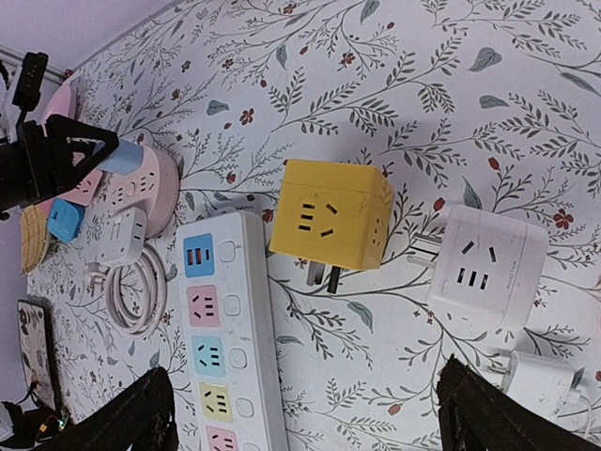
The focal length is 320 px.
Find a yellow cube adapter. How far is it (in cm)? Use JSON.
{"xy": [334, 207], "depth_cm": 17.8}
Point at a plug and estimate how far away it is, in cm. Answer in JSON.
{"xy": [489, 260], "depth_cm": 14.1}
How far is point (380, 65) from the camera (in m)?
0.238
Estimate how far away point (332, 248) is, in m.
0.176
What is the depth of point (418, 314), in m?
0.205
